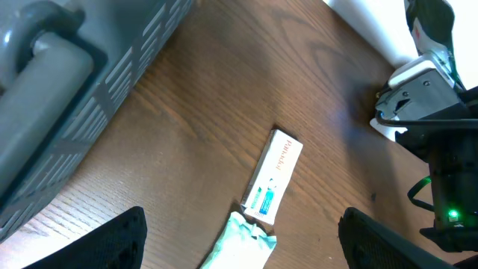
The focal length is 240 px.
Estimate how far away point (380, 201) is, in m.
0.454
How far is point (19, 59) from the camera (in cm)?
11.9
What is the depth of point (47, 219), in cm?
26.8
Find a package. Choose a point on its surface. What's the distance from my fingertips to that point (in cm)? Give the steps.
Where the fingertips would meet: at (238, 220), depth ≈ 9.5 cm
Package: at (281, 152), depth ≈ 35.9 cm
Ahead = object depth − fingertip depth = 35.9 − 9.5 = 26.4 cm
Right of the fingertips ≈ 6.0 cm
Down from the fingertips ≈ -0.7 cm
Straight-line distance = √(ahead² + right² + down²) = √(26.4² + 6.0² + (-0.7)²) = 27.1 cm
